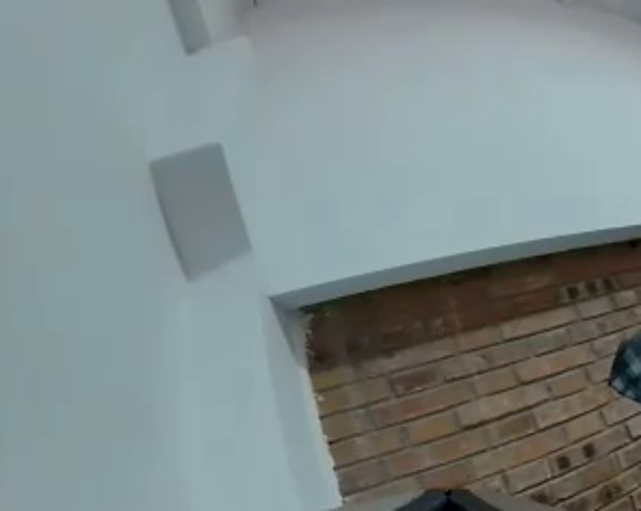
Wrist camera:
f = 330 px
camera-to-surface at (157, 431) distance:
46 centimetres
viewer distance to the surface at (336, 260):
72 centimetres
viewer distance to the surface at (345, 122):
96 centimetres
